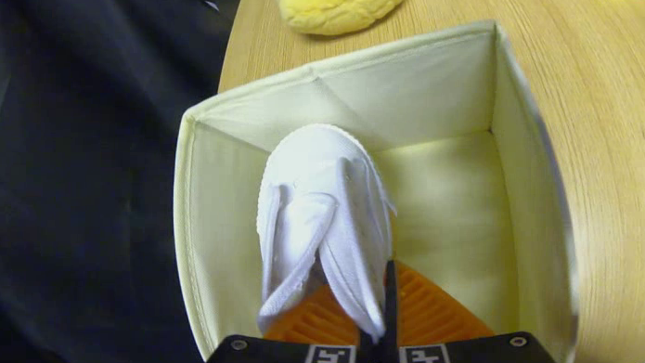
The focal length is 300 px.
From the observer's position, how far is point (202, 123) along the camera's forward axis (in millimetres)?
211

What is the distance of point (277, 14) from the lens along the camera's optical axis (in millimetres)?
422

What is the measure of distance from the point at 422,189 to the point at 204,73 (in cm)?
80.8

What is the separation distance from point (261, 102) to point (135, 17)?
2.329 feet

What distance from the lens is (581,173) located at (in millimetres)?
205

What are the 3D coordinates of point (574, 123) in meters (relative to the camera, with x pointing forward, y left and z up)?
(0.210, -0.236, 0.055)

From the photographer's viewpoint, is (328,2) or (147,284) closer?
(328,2)

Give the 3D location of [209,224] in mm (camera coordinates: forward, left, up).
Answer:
(204, 80, -36)

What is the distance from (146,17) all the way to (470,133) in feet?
2.65

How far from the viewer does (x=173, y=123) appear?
2.732ft

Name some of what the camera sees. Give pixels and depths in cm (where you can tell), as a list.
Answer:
- open box (530,167)
- tabletop (637,102): 17.1 cm

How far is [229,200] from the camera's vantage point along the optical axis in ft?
0.73

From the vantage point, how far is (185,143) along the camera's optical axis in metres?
0.20

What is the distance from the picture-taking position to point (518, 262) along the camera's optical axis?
0.682ft

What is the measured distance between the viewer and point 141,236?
2.070 ft

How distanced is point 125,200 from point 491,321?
2.398 feet

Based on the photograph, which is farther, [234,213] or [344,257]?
[234,213]

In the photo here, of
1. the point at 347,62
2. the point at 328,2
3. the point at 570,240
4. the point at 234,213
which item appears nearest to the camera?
the point at 570,240
